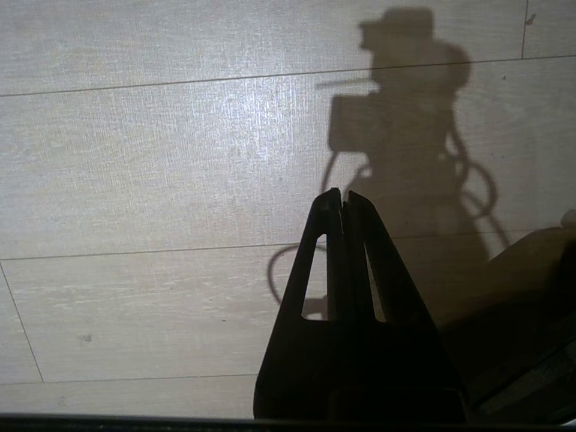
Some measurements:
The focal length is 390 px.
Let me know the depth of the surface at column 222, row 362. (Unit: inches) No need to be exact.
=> 22
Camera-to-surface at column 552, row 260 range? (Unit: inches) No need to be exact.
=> 19
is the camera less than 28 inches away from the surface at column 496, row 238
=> yes
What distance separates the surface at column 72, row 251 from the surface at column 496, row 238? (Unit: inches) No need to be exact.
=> 21
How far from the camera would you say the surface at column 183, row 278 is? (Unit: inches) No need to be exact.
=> 21
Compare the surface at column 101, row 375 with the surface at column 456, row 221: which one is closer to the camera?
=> surface at column 456, row 221
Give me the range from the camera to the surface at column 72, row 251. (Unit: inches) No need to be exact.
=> 20
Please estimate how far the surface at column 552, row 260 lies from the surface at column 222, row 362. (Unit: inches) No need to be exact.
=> 18
